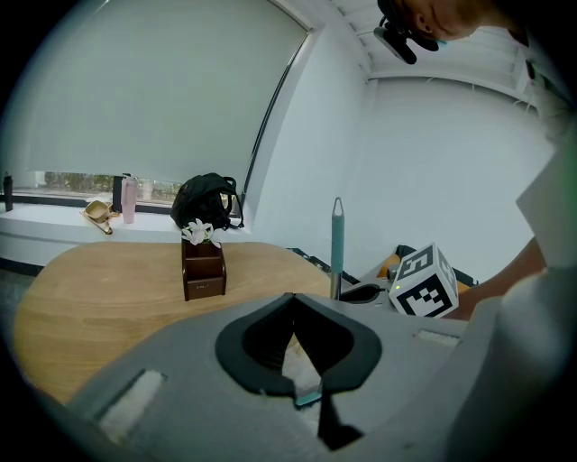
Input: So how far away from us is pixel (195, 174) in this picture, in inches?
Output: Roughly 30.7 in.
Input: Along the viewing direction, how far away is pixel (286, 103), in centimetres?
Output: Roughly 79.3 cm.
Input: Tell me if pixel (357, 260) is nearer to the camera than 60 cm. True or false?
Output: False.
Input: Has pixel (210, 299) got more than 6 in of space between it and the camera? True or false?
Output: True.
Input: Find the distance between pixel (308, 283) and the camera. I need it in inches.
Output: Roughly 19.3 in.
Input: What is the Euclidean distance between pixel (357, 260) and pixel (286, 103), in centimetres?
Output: Roughly 163.1 cm.
